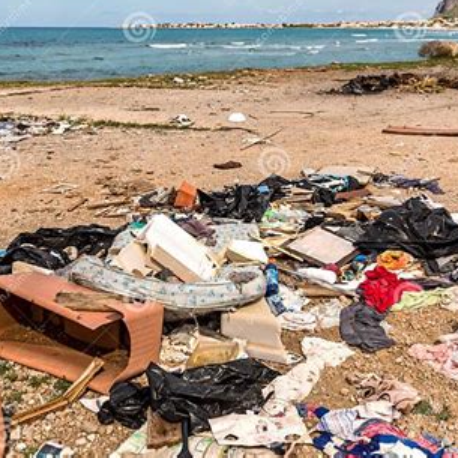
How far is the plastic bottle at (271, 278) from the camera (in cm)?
496.9
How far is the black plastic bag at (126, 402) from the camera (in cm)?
357.6
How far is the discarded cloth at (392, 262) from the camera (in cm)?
556.6
